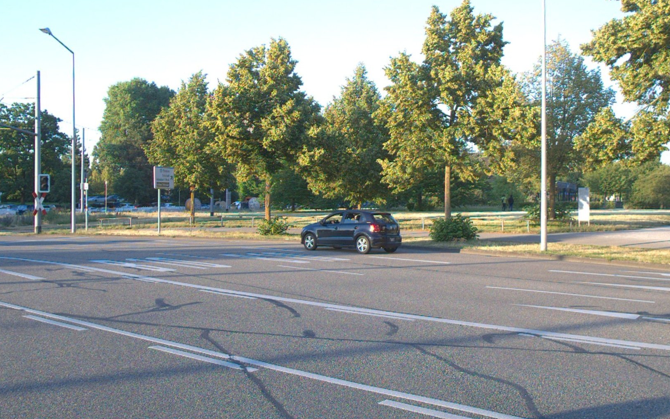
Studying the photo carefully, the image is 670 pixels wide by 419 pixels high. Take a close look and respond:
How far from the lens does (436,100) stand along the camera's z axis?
1124 inches

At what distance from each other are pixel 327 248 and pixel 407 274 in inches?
340

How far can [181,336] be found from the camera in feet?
25.7

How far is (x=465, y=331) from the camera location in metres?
8.37

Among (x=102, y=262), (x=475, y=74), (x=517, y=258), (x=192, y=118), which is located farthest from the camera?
(x=192, y=118)

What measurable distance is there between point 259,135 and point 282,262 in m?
15.0

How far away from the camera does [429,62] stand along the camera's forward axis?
25.7 meters

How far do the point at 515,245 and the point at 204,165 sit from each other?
25.7m

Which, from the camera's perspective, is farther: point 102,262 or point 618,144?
point 618,144

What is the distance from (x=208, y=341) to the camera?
7.46 meters

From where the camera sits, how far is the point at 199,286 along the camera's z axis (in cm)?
1247

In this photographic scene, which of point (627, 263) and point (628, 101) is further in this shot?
point (628, 101)

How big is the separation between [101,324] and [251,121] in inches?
982

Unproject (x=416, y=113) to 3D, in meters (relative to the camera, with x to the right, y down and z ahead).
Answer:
(3.13, -3.53, 25.78)

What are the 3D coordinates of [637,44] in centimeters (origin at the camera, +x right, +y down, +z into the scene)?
(881, -459, 1960)

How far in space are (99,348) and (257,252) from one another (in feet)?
51.5

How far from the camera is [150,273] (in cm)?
1511

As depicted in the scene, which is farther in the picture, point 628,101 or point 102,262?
point 628,101

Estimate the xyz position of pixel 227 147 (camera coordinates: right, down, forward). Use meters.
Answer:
(-5.55, -3.07, 34.16)

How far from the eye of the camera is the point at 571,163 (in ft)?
108

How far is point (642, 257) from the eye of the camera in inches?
773

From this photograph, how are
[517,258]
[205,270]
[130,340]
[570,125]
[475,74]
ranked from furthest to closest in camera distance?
[570,125], [475,74], [517,258], [205,270], [130,340]

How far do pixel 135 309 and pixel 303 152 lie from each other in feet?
75.3
